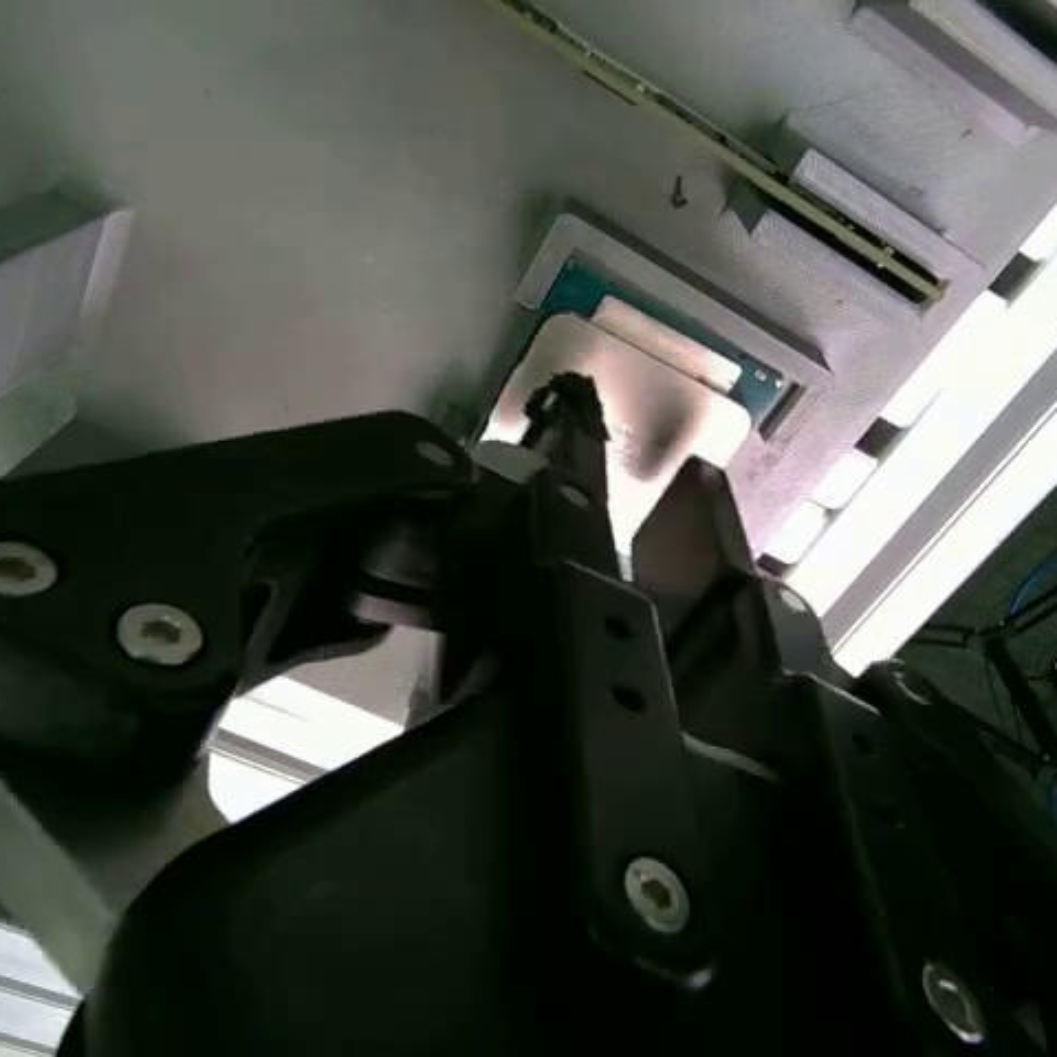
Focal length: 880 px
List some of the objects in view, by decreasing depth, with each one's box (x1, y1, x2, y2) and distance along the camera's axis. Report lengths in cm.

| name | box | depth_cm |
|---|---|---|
| gray plastic block | [515, 214, 830, 392] | 14.6 |
| gray plastic block | [733, 121, 987, 328] | 12.7 |

